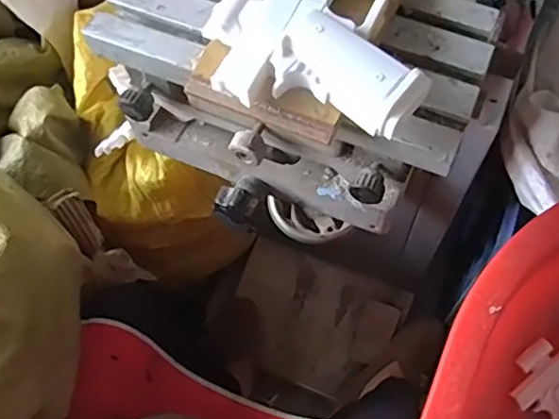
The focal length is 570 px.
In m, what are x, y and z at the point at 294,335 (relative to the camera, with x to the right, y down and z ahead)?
(0.028, 0.238, 1.068)

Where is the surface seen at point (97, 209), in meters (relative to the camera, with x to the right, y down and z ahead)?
(-0.256, 0.002, 0.834)

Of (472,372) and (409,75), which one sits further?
(472,372)

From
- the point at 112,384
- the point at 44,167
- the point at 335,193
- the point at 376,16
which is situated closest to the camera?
the point at 376,16

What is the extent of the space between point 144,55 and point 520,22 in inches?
12.26

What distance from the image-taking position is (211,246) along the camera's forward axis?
106.1cm

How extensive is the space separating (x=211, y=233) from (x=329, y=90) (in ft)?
2.408

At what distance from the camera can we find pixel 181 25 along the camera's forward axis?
14.44 inches

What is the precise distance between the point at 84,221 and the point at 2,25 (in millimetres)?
328

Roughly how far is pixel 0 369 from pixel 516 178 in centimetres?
58.6

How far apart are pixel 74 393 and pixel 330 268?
2.024 ft

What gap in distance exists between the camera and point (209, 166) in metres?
0.409

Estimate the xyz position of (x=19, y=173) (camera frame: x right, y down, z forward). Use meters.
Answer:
(-0.336, -0.046, 0.774)

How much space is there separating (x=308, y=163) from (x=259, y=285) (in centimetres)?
73.5

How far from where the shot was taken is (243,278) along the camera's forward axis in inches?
43.38

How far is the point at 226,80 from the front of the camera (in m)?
0.316

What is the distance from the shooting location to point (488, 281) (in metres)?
0.536

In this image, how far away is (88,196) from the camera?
2.700ft

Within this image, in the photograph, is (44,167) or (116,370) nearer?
(116,370)

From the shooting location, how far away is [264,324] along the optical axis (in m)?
1.081

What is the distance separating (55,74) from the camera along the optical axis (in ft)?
2.840

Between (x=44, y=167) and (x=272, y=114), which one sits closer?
(x=272, y=114)

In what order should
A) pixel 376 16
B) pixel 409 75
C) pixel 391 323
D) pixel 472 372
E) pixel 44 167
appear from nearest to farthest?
pixel 409 75, pixel 376 16, pixel 472 372, pixel 44 167, pixel 391 323
